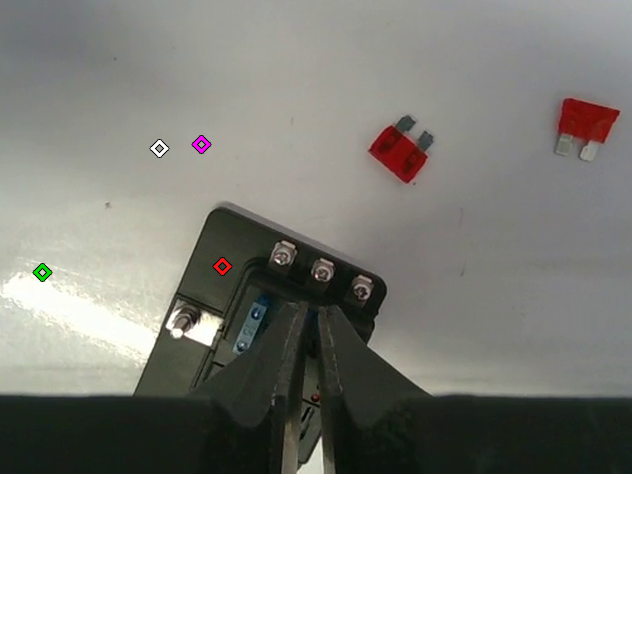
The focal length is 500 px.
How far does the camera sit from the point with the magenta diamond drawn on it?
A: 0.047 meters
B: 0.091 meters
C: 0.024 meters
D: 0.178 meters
D
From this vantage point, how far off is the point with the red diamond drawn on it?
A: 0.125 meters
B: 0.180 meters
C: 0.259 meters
B
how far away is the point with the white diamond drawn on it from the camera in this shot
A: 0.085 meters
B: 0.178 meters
B
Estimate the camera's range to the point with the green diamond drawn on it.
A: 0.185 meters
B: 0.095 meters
A
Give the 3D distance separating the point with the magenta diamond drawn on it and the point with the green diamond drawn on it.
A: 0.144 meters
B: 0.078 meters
B
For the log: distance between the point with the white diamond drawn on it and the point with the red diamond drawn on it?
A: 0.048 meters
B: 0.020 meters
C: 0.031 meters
A
